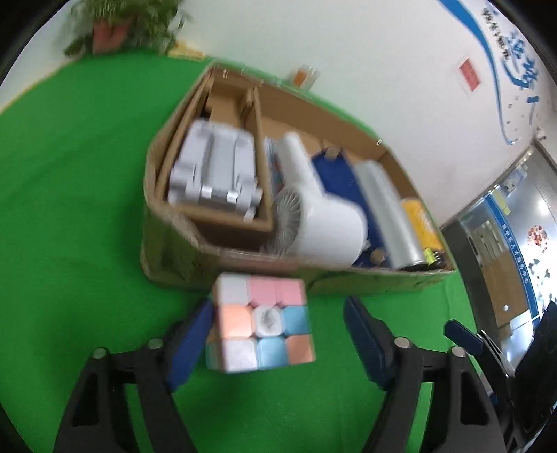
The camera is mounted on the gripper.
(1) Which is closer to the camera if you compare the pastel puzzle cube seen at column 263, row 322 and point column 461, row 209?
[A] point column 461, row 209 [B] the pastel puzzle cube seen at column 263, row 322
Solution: [B]
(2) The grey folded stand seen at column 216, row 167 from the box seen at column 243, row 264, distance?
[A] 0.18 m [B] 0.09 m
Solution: [B]
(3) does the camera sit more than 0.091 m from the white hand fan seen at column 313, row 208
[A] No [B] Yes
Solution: [B]
